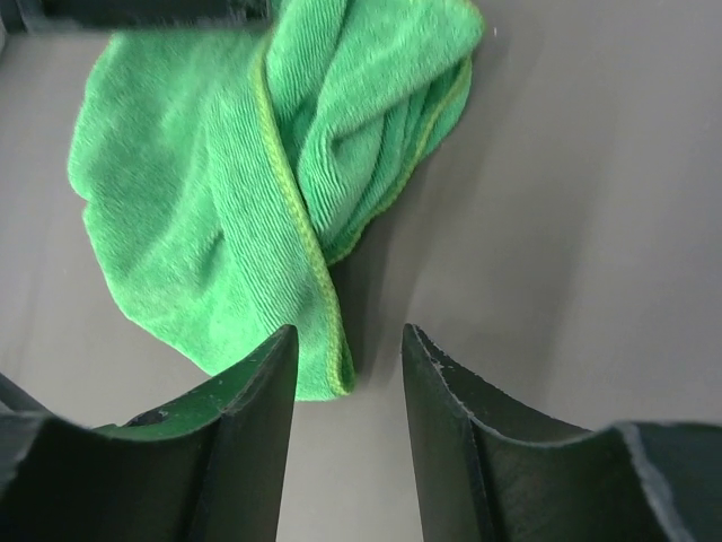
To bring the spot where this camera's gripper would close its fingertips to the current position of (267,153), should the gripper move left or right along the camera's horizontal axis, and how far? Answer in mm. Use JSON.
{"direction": "left", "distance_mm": 27}

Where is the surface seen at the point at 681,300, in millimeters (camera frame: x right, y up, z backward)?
(100, -8, -136)

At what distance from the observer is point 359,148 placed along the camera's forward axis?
14.0 cm

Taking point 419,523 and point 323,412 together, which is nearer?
point 419,523

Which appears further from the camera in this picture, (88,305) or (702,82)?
(88,305)

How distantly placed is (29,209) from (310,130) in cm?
27.8

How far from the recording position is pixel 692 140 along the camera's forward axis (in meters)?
0.14

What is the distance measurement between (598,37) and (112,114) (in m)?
0.20

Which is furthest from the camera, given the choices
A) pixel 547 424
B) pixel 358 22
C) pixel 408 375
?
pixel 358 22

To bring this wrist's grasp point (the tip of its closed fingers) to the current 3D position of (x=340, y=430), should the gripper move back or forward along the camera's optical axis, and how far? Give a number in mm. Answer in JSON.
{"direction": "forward", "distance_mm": 39}

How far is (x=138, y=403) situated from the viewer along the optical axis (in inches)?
9.78

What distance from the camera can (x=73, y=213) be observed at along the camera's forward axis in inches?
11.27

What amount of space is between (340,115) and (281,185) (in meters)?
0.03

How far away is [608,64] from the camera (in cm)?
14.9

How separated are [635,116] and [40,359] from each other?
14.23 inches

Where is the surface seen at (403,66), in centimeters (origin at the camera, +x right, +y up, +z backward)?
(1.3, 6.6, -14.0)

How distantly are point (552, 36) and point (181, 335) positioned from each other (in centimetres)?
19.6

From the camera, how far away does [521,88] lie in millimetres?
161

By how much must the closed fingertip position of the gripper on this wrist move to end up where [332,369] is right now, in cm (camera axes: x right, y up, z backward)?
(-0.7, -1.6, -1.7)

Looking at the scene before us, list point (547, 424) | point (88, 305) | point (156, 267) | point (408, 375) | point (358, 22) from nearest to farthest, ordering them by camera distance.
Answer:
point (547, 424), point (408, 375), point (358, 22), point (156, 267), point (88, 305)

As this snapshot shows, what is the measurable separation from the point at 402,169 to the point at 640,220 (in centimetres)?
8.2

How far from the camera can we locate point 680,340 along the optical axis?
13.6 centimetres

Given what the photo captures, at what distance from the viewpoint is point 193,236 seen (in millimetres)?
180

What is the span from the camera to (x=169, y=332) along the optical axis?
0.20m

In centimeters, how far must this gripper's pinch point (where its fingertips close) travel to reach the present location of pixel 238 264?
4.7

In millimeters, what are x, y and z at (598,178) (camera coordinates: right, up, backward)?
(80, 32, -148)

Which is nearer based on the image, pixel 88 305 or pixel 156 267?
pixel 156 267
